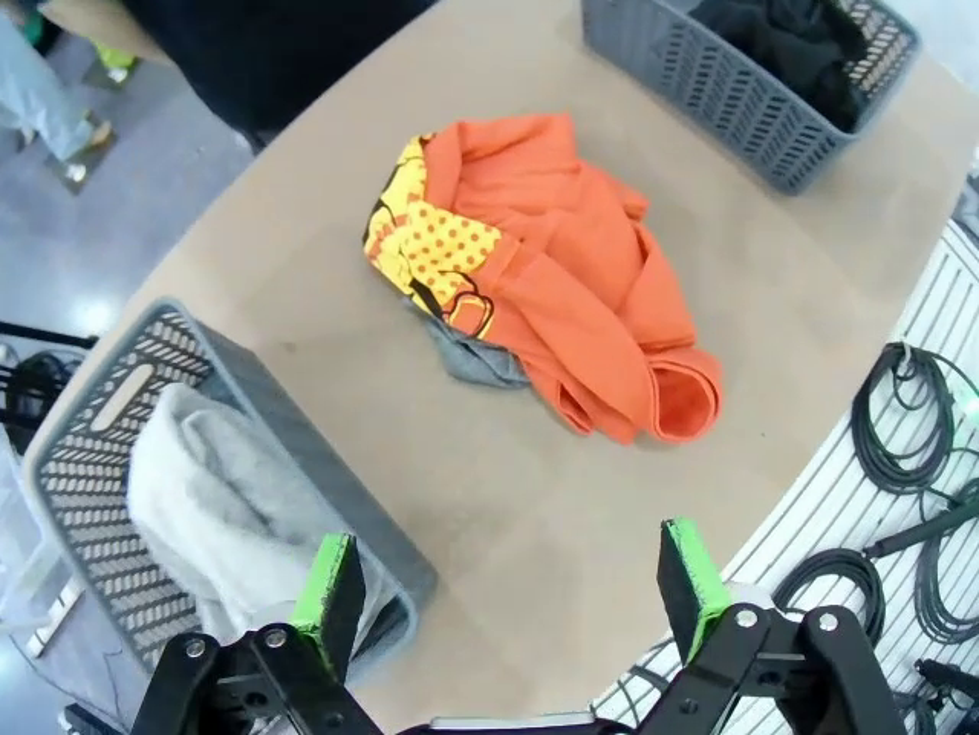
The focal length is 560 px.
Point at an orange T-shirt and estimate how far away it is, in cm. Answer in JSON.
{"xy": [582, 276], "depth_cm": 39.6}
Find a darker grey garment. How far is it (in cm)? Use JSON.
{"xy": [478, 363], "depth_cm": 44.4}
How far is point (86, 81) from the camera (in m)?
1.734
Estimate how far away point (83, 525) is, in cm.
37.6
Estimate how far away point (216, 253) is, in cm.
50.8
